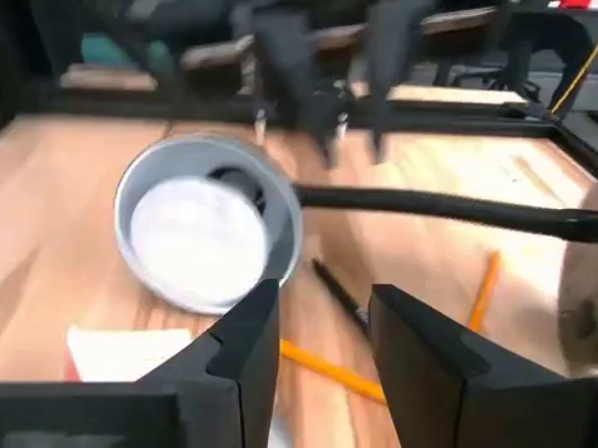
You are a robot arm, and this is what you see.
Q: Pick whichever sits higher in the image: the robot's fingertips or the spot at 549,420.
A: The robot's fingertips
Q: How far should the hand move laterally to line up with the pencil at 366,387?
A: Right 3.7 cm
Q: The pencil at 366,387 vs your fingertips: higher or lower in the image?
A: Lower
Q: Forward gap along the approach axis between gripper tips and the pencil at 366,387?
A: Approx. 10.4 cm
